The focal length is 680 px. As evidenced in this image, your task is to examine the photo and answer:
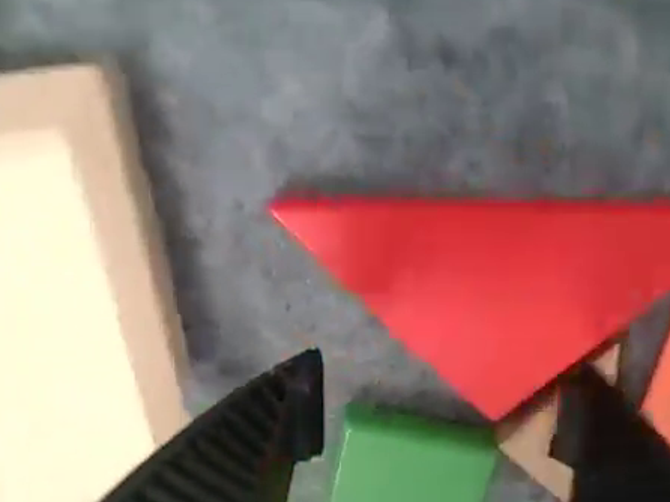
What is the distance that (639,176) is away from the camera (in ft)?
0.435

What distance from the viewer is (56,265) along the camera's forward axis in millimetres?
148

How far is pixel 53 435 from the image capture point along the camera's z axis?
165mm

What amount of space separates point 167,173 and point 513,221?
0.070m

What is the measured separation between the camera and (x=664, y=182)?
0.133 metres

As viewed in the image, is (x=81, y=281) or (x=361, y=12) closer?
(x=361, y=12)

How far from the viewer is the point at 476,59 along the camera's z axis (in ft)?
0.417

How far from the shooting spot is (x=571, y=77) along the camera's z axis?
127mm

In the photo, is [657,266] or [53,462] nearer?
[657,266]

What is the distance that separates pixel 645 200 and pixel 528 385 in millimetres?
45

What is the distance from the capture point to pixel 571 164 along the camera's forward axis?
13.3cm

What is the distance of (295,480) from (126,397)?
4.5 cm

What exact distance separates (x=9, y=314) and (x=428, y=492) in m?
0.102

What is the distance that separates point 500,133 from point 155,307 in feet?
0.255

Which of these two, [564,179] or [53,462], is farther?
[53,462]

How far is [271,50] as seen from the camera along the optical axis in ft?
0.425

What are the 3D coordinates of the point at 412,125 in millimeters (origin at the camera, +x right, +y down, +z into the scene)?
(15, -24, 133)

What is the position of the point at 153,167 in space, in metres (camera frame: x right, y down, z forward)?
(-0.037, -0.017, 0.141)

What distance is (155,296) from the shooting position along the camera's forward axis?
0.462 ft

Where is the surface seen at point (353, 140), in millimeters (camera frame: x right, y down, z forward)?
(4, -22, 135)

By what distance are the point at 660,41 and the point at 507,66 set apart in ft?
0.091
